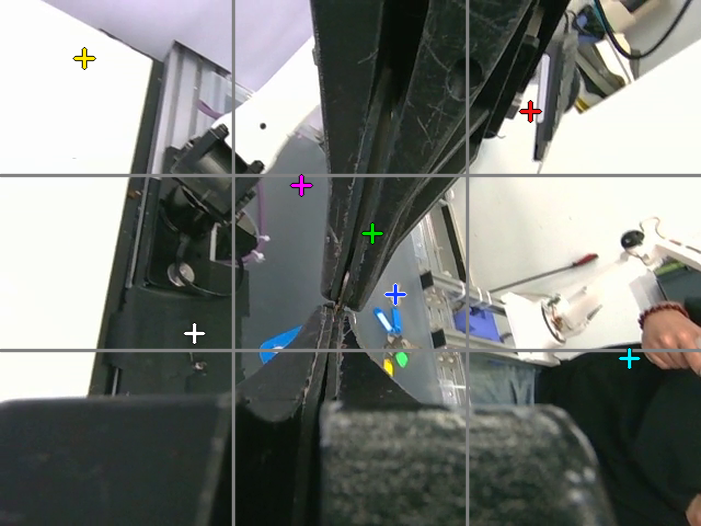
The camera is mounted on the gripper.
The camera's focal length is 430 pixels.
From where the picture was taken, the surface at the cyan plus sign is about 0.977 m away.
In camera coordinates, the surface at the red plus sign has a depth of 2.478 m.
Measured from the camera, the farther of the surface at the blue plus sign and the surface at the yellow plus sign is the surface at the blue plus sign.
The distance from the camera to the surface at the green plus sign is 0.131 m.
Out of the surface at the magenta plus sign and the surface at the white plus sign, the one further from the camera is the surface at the magenta plus sign.
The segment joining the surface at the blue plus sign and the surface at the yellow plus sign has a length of 0.560 m.
